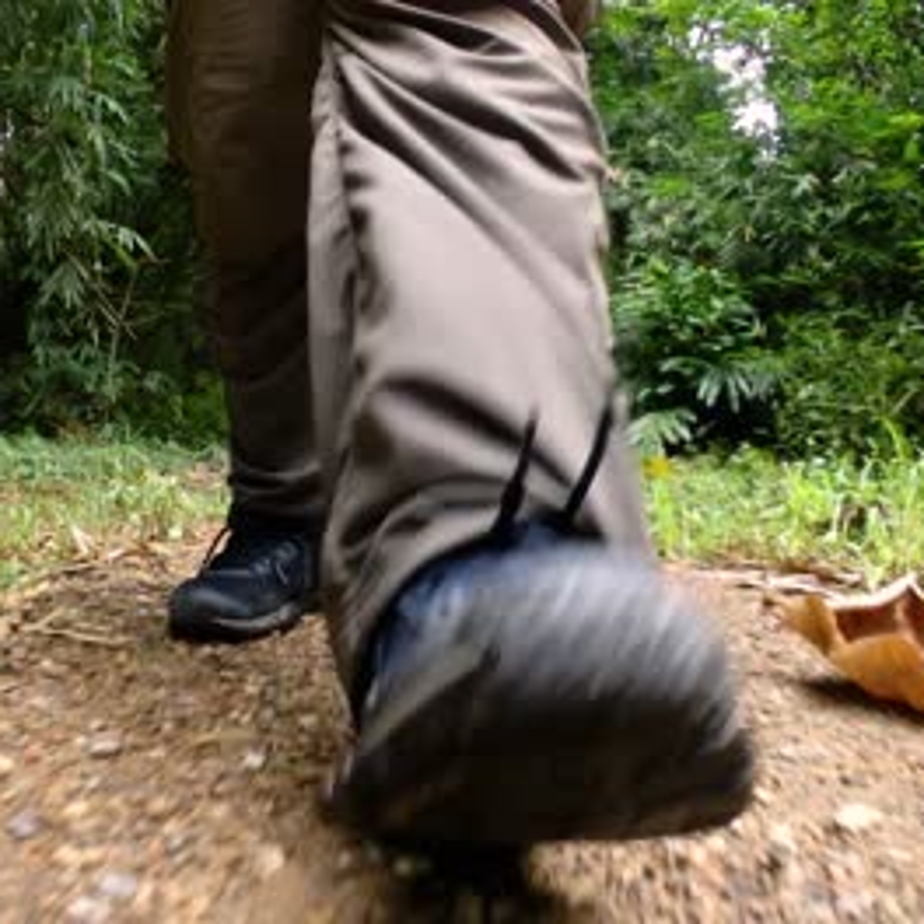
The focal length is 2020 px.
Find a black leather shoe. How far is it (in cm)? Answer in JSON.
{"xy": [544, 705], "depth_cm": 60.6}
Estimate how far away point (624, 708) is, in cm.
60.7
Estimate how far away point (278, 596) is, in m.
1.114
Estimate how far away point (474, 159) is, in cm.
74.6
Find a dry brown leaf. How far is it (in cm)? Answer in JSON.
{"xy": [901, 649], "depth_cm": 99.7}
